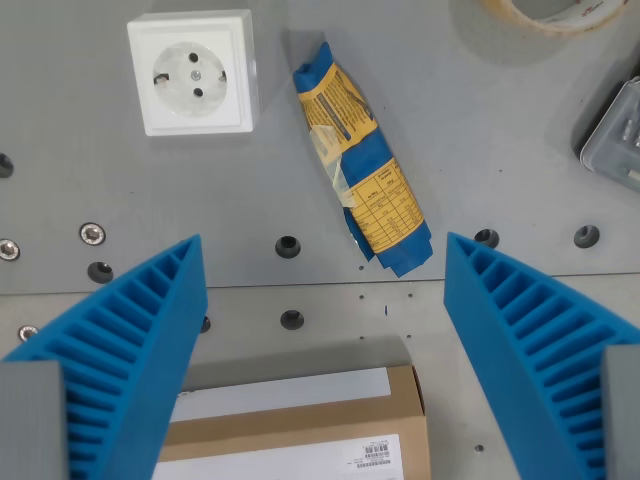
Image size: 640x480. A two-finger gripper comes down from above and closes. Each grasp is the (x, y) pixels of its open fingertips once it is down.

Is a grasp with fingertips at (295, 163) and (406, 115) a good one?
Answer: Yes

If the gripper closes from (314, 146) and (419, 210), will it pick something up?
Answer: No

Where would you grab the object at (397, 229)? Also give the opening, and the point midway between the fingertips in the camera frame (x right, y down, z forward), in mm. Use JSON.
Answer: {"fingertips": [[317, 183], [406, 140]], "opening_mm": 65, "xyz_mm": [25, -55, 396]}

